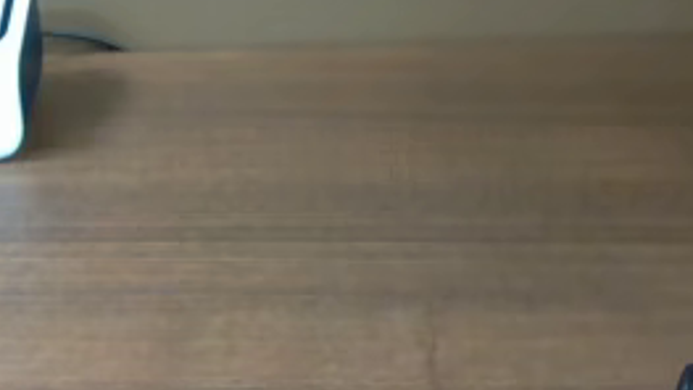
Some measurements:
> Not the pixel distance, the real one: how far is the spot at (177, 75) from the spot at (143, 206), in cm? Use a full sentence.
As the crow flies, the spot at (177, 75) to the spot at (143, 206) is 16.0 cm.
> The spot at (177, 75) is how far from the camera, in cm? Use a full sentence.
Along the camera's viewing axis, the spot at (177, 75) is 57.9 cm out.
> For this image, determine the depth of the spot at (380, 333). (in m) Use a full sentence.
The distance between the lens and the spot at (380, 333) is 0.374 m.
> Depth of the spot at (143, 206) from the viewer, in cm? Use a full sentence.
From the viewpoint of this photo, the spot at (143, 206) is 44.6 cm away.
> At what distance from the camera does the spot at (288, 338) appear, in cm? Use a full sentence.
The distance from the camera to the spot at (288, 338) is 36.8 cm.
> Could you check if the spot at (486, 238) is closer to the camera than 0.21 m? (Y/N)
N.
